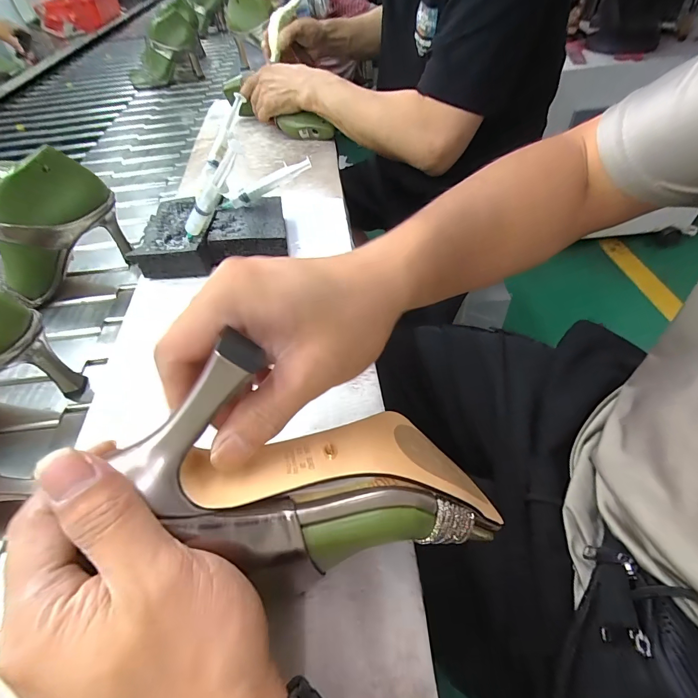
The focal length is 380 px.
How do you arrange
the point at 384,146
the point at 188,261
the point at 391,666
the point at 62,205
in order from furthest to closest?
the point at 384,146 → the point at 62,205 → the point at 188,261 → the point at 391,666

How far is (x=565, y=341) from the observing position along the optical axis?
0.477 m

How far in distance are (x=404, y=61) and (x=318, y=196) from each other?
31.7cm

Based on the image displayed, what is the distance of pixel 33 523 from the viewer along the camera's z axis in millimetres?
149

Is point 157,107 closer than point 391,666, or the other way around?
point 391,666

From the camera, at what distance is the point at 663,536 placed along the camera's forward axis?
9.68 inches

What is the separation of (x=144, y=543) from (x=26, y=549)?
4.8cm

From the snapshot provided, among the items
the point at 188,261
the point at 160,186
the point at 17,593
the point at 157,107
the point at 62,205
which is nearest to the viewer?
the point at 17,593

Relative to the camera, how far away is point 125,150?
0.857m

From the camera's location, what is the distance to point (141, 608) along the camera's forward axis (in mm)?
126

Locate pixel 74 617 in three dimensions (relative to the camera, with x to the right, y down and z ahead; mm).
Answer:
(-95, 92, 129)

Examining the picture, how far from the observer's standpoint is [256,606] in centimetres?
14.7

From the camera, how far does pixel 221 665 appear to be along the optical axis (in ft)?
0.431

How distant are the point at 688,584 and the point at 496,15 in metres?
0.617

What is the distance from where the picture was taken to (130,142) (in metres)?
0.884

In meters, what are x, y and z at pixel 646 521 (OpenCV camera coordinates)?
(0.207, 0.120, 0.261)

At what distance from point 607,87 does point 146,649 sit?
1553 millimetres

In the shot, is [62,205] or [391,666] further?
[62,205]

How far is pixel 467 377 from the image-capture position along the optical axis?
490 millimetres

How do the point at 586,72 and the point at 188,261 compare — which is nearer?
the point at 188,261

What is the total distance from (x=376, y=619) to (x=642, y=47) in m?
1.564

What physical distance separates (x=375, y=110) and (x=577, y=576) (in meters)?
0.612

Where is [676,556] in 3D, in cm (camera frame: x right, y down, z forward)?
(20.3, 12.9, 23.2)
